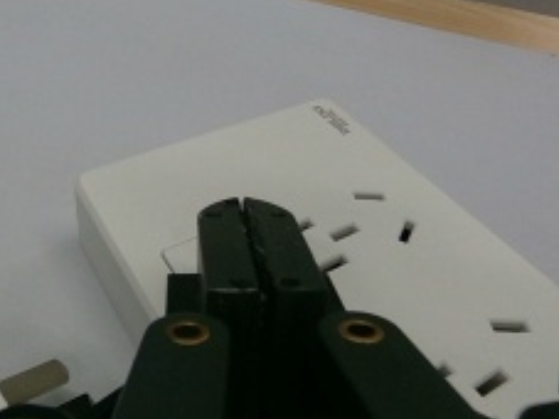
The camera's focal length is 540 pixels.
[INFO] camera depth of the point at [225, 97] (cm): 20.8
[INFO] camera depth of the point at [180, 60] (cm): 22.2
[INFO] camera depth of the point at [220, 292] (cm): 7.6
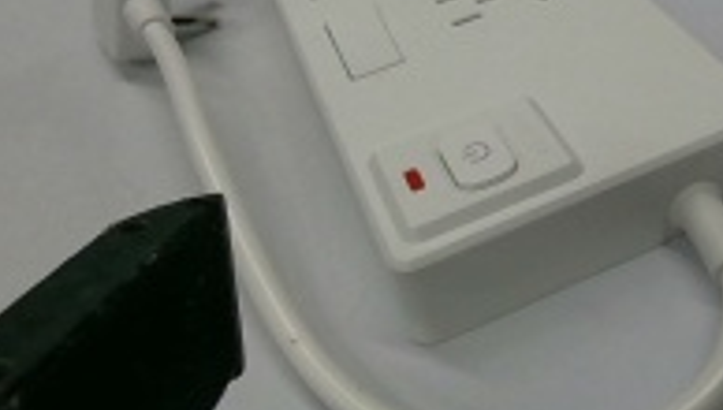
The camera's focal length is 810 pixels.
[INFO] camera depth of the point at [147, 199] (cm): 22.6
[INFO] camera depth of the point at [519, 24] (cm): 19.8
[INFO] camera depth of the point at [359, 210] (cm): 20.2
